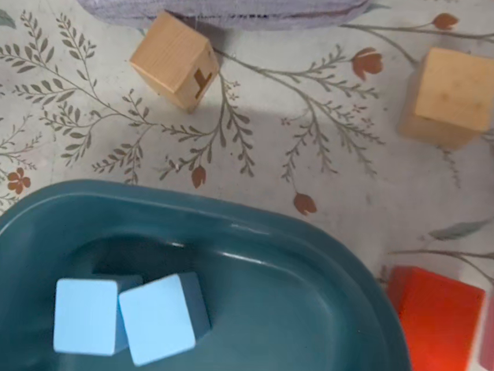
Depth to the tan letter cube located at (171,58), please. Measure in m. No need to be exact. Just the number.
0.19

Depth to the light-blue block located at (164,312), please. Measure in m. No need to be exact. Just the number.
0.17

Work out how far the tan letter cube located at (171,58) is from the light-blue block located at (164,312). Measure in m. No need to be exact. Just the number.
0.11

